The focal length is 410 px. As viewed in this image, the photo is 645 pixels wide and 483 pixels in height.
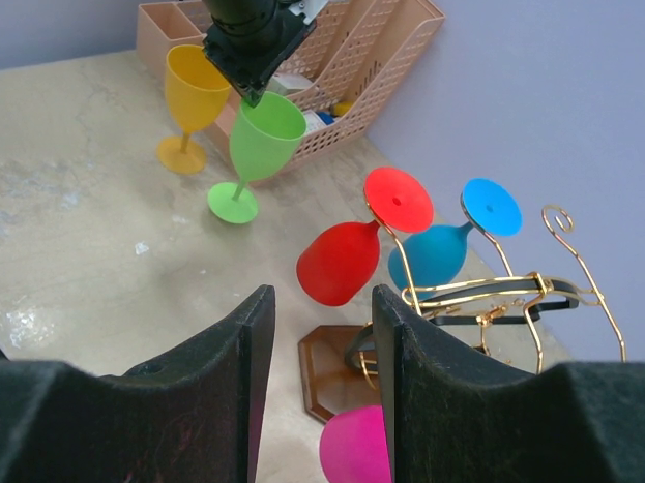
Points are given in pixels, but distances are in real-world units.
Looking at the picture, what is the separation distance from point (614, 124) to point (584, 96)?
5.9 cm

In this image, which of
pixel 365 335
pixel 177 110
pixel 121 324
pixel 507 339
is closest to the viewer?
pixel 365 335

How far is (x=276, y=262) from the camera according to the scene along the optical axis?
2.005 ft

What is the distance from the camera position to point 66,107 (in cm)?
59.5

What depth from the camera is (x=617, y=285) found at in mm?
680

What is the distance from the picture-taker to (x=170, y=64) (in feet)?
1.647

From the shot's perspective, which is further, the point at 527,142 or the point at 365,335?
the point at 527,142

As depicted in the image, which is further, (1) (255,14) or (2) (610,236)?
(2) (610,236)

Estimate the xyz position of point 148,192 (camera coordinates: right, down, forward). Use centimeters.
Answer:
(-24.7, -6.9, 57.9)

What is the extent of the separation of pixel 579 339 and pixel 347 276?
587 mm

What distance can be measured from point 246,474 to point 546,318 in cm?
84.2

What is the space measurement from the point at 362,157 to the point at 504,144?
0.265m

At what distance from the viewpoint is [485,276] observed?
31.27 inches

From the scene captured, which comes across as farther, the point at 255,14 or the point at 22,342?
the point at 22,342

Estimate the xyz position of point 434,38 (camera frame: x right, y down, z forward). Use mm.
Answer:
(190, -346, 692)

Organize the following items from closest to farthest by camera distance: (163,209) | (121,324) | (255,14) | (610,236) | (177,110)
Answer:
(255,14) < (121,324) < (177,110) < (163,209) < (610,236)

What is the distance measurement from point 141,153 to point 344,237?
36.4cm

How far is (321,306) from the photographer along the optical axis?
604mm

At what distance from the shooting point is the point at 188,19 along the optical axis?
674 millimetres

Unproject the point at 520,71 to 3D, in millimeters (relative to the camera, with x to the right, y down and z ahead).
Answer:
(310, -266, 633)

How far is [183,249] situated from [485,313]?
0.391m

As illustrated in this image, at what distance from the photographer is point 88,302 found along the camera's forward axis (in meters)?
0.474

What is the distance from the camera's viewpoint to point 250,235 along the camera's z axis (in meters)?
0.615
